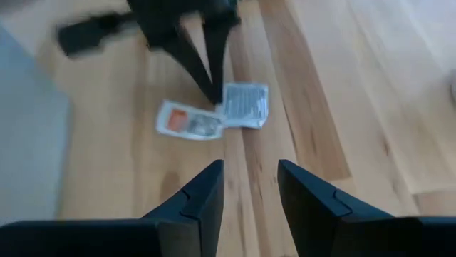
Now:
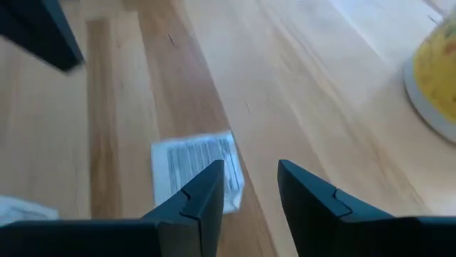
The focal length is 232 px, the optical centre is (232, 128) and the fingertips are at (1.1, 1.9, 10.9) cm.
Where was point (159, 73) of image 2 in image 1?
[278, 52]
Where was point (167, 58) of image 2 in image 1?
[283, 41]
